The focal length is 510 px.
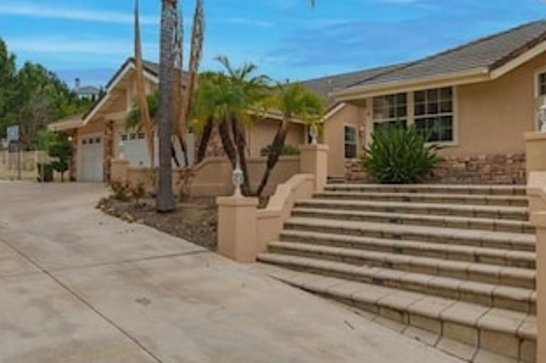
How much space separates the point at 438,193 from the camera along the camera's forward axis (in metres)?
9.17

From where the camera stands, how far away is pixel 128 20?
11.2 meters

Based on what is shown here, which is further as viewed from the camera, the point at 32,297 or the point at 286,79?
the point at 286,79

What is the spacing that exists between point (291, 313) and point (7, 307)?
3.04 meters

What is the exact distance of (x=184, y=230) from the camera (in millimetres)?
9382

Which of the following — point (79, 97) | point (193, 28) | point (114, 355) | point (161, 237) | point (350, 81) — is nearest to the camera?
point (114, 355)

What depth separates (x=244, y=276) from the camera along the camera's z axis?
23.3 ft

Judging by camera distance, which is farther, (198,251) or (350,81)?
(350,81)

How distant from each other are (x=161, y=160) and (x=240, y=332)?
19.2ft

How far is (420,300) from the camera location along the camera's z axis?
596cm

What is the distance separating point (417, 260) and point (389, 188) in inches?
129

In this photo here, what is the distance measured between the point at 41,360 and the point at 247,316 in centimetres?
221

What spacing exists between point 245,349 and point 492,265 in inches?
137

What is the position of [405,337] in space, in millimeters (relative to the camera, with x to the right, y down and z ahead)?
(1285, 1546, 5299)

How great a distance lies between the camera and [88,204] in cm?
1227

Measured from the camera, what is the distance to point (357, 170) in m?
14.0

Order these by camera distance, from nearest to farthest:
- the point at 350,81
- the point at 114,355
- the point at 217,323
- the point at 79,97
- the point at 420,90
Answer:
the point at 114,355 → the point at 217,323 → the point at 420,90 → the point at 350,81 → the point at 79,97

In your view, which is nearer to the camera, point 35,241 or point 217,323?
point 217,323

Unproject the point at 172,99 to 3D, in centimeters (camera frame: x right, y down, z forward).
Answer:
(-213, -172, 1043)

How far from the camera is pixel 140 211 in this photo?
10.7 m

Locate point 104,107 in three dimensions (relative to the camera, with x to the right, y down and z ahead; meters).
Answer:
(-6.70, -2.91, 19.44)

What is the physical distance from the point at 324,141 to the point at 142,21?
885 centimetres

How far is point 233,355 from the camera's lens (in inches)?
177
